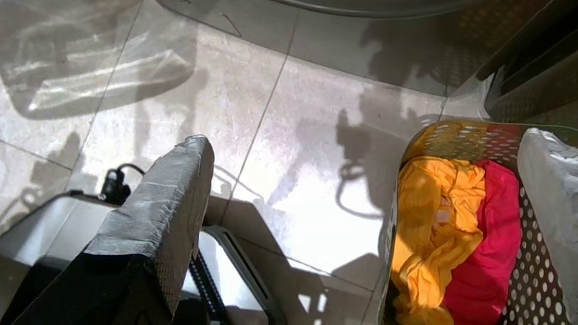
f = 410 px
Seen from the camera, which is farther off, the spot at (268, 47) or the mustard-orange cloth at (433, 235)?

Between the spot at (268, 47) and the mustard-orange cloth at (433, 235), the more distant from the lens is the spot at (268, 47).

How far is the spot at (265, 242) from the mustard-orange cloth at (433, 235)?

The estimated distance from the mustard-orange cloth at (433, 235) to the spot at (265, 242) is 32.7cm.

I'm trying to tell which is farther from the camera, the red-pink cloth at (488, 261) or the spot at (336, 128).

In this photo, of the red-pink cloth at (488, 261) and the spot at (336, 128), the more distant one is the spot at (336, 128).

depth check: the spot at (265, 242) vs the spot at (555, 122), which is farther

For the spot at (265, 242) versus the spot at (555, 122), the deeper object is the spot at (265, 242).

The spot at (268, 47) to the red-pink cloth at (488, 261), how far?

Going straight from the spot at (268, 47) to the red-pink cloth at (488, 261) covers 56.8cm.

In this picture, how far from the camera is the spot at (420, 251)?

The camera sees the spot at (420, 251) at a depth of 69.8cm.

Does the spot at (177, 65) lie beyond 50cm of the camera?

Yes.

